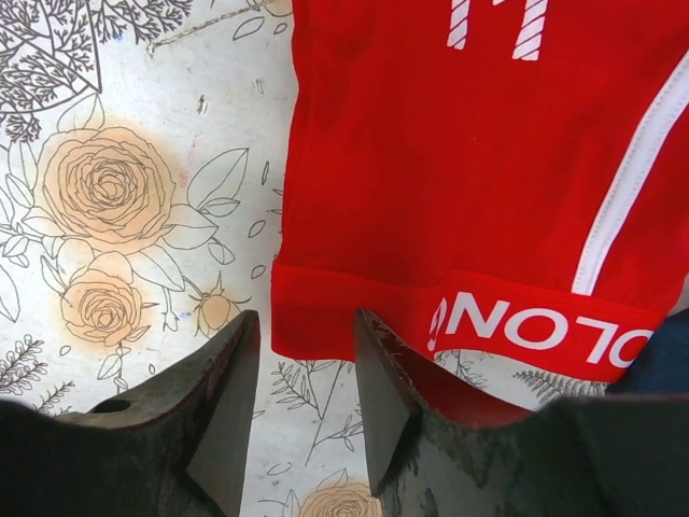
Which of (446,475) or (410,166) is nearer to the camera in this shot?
(446,475)

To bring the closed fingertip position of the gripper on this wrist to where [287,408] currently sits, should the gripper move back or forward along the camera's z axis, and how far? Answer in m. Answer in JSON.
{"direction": "forward", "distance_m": 0.035}

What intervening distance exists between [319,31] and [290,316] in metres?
0.089

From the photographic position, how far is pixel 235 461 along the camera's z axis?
0.103 metres

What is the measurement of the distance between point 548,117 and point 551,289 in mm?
61

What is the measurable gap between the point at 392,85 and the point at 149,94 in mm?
72

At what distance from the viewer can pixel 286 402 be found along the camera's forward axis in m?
0.183

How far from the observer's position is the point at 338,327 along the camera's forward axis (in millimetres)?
164

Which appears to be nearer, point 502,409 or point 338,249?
point 502,409

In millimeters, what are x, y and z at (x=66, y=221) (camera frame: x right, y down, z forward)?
(-87, -12, 139)

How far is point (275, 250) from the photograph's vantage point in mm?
160

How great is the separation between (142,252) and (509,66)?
130 millimetres

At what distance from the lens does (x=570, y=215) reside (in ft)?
0.542

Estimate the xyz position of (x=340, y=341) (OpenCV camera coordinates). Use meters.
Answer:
(-0.002, 0.030, 0.166)

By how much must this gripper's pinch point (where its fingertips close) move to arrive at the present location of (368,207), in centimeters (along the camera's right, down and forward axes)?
(2.0, -3.6, 0.1)

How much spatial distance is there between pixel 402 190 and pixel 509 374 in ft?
0.349

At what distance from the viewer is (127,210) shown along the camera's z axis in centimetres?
14.3

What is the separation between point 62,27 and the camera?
0.123 m

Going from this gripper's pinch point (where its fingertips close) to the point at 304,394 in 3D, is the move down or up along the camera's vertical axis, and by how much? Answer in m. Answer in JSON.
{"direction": "down", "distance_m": 0.034}

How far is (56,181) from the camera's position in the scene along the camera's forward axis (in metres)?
0.135

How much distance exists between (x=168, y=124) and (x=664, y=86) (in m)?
0.153

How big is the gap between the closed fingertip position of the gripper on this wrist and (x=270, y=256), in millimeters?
27

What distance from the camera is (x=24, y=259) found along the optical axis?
139 millimetres

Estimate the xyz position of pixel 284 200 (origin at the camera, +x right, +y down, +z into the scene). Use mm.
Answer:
(-19, -18, 149)

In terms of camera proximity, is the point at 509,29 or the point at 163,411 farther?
the point at 509,29

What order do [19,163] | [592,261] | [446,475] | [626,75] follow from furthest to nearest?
[592,261], [626,75], [19,163], [446,475]

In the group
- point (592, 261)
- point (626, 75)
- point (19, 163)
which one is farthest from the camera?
point (592, 261)
